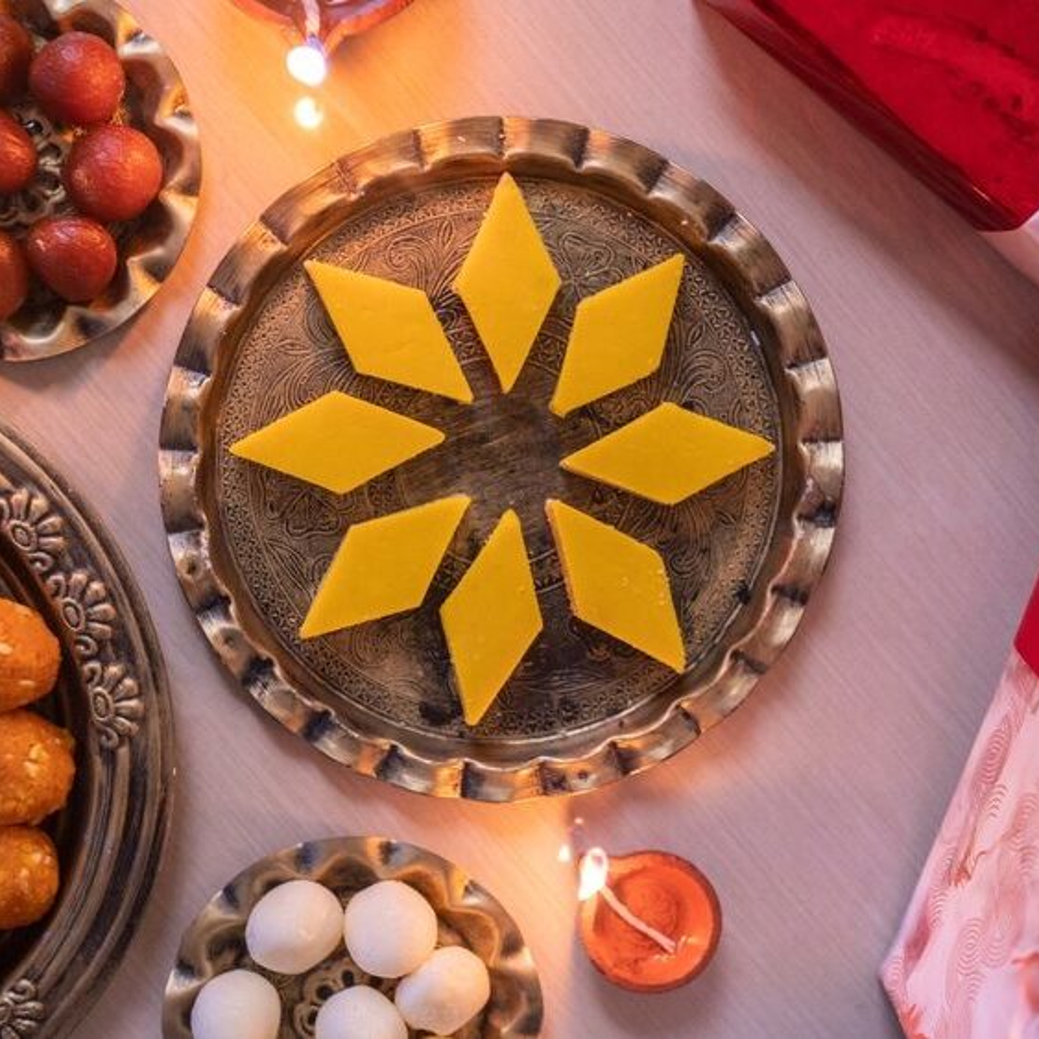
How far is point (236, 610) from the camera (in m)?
0.468
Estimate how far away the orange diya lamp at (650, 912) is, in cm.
46.1
